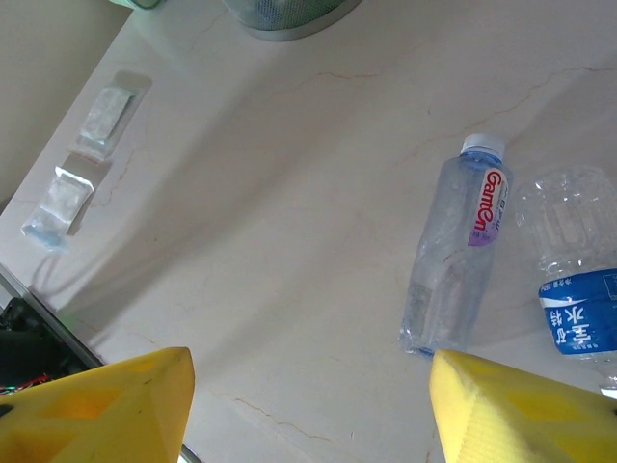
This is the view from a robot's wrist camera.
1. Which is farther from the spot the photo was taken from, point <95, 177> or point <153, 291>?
Point <95, 177>.
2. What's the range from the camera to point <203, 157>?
46.2 centimeters.
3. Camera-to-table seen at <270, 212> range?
40.2 centimeters.
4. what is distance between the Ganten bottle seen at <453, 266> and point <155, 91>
47.3 centimeters.
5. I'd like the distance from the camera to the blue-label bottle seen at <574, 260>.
24.0 centimeters.
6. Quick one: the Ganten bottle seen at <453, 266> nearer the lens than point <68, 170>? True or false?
True.
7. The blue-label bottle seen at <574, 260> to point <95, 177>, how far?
55.4 centimeters.
